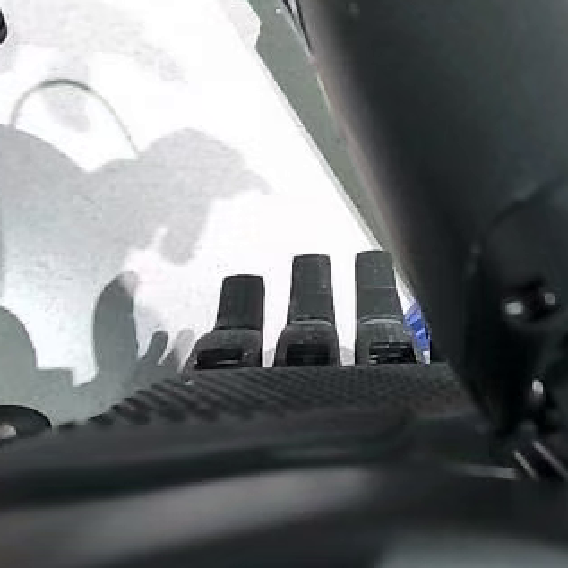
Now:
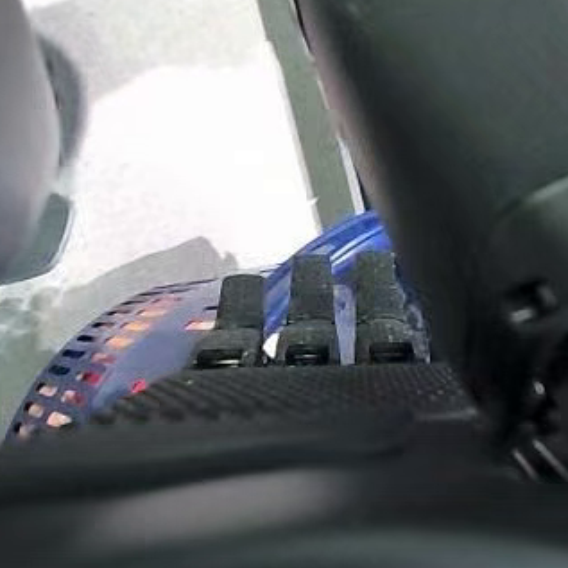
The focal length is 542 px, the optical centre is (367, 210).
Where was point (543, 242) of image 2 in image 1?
on the gripper
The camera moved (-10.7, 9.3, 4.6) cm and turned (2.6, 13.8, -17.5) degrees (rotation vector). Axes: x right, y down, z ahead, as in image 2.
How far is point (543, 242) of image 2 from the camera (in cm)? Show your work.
Match in image 1: it moves with the camera, so can't triangulate
Depth ≈ 5.5 cm
